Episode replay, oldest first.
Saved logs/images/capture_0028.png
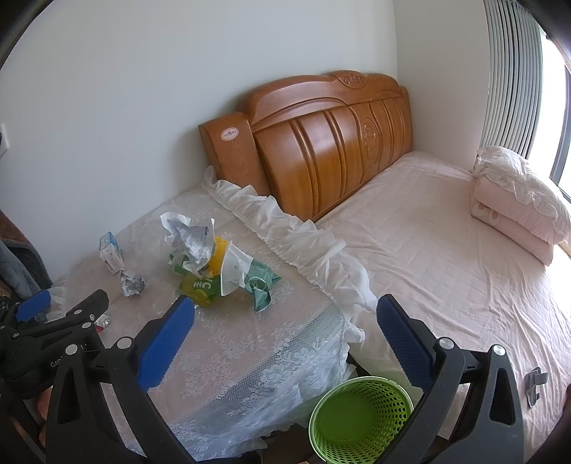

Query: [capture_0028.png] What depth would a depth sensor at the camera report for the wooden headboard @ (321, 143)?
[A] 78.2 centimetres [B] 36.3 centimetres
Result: A
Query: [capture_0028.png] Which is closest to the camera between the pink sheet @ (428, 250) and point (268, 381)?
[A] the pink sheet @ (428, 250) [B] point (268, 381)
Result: B
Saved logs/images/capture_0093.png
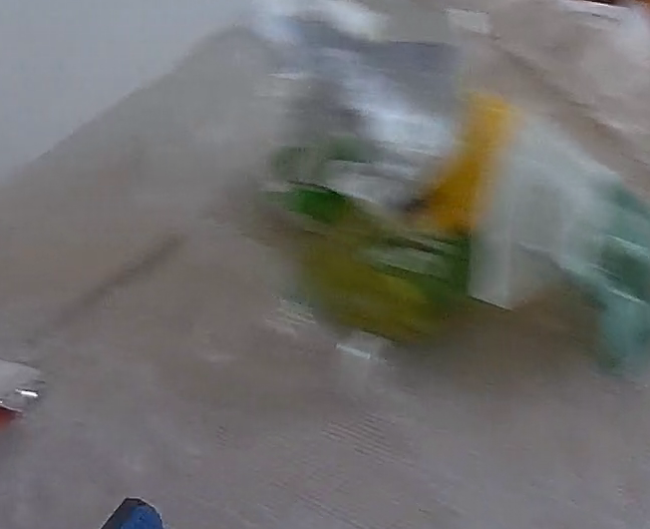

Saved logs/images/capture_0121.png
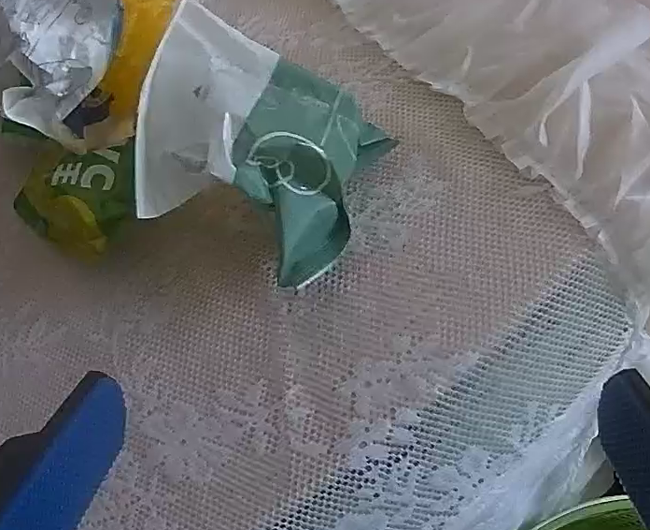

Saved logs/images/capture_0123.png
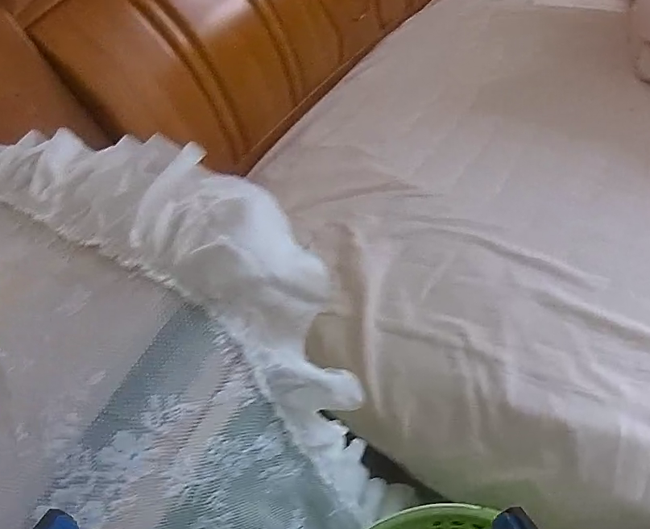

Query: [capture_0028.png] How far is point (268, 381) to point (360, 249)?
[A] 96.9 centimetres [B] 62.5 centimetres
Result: B
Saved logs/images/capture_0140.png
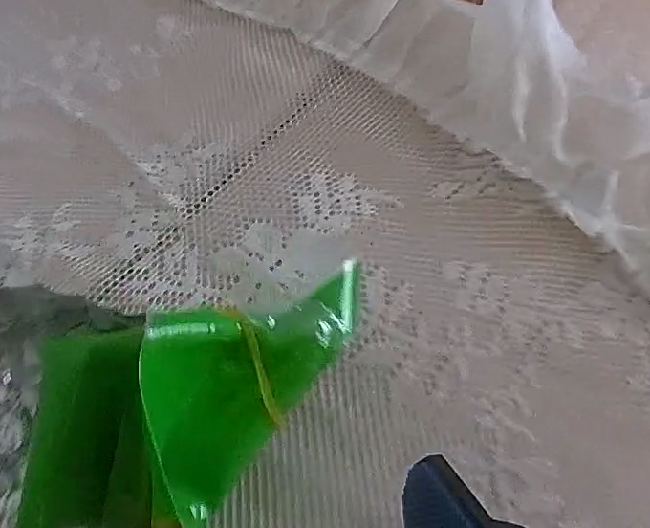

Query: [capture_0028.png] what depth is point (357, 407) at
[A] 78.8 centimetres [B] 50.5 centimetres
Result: B
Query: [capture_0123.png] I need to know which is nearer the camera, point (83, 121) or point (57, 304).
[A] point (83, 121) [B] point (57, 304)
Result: B
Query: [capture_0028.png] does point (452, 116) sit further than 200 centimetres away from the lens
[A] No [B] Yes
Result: A
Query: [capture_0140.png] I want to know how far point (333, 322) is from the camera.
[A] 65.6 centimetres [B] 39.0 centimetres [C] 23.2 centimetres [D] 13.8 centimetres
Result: D
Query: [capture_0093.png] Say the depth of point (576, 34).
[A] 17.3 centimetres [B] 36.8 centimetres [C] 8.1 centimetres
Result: B
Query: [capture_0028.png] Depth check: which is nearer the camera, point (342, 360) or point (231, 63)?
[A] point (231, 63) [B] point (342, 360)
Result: B
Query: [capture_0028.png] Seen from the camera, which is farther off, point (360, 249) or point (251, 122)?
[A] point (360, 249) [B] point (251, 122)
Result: A
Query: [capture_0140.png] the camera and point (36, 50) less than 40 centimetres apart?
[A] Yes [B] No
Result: A
